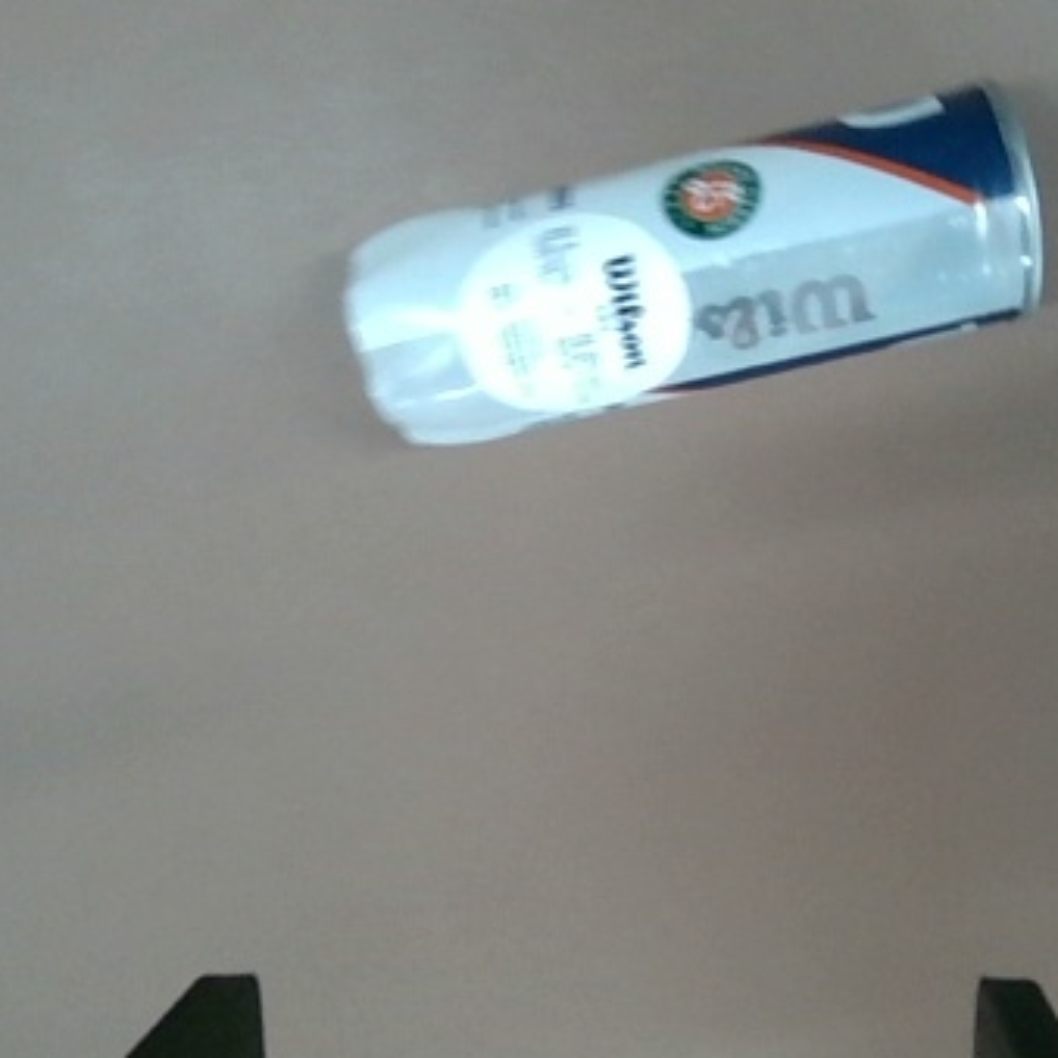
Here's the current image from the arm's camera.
The silver-and-blue cylindrical ball can measures 2.7 inches across.
The true length of the silver-and-blue cylindrical ball can, not its pixel size, is 8.4 inches.
